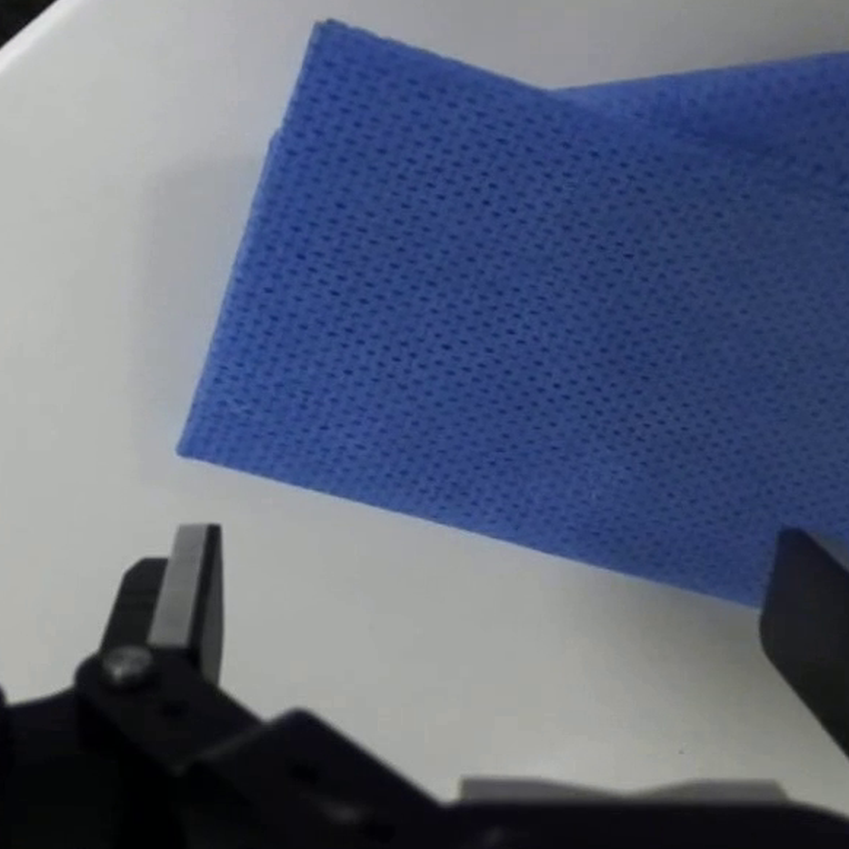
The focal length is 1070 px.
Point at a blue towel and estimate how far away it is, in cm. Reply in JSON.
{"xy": [587, 309], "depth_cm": 25.5}
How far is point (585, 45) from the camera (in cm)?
24.6
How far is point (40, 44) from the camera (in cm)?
23.3
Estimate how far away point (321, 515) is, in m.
0.282
